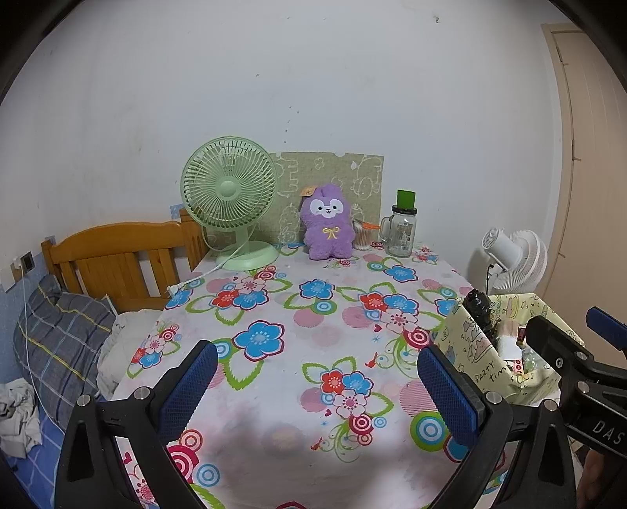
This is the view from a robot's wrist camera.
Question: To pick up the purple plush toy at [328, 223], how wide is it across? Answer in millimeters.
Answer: 129 mm

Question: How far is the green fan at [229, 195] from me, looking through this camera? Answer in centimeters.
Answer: 45.8 cm

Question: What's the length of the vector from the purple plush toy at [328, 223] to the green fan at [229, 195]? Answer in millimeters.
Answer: 270 mm

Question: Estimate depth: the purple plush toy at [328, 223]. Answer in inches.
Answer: 24.5 in

